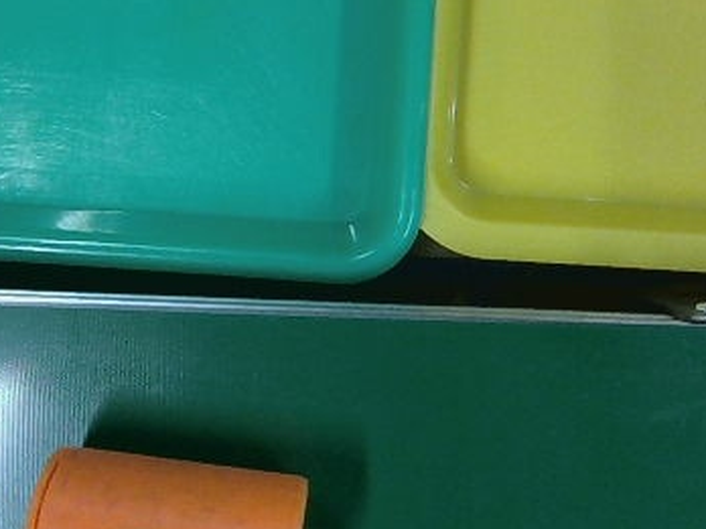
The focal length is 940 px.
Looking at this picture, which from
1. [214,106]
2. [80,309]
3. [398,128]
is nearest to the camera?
[80,309]

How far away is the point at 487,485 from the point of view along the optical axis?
1.052ft

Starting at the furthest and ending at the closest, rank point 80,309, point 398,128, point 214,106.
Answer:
point 214,106 → point 398,128 → point 80,309

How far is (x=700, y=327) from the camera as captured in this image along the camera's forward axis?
0.314 meters

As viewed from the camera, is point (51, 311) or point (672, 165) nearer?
point (51, 311)

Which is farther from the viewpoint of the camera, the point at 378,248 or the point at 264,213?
the point at 264,213

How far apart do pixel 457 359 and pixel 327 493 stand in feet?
0.206

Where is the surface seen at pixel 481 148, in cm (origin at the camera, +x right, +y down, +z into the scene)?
(5.1, -4.6, 37.3)

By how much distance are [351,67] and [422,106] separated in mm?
39

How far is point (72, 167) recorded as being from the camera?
37.4 centimetres

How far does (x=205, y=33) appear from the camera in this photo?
0.367 metres

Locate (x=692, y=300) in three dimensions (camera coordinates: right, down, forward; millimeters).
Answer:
(125, 13, 346)

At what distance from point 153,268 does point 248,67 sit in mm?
87

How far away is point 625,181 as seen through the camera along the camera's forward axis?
375 mm

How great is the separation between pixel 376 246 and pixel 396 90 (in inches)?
2.30

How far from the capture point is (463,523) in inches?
12.68

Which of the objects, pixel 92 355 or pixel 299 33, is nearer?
pixel 92 355

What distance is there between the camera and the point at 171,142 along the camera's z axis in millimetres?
372

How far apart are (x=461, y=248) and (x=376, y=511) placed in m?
0.099

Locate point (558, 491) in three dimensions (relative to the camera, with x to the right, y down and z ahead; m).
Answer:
(0.069, 0.076, 0.320)

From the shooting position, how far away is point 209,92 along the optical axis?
36.9 cm

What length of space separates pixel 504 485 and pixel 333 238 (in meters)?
0.109

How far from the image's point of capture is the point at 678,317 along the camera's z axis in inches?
12.55
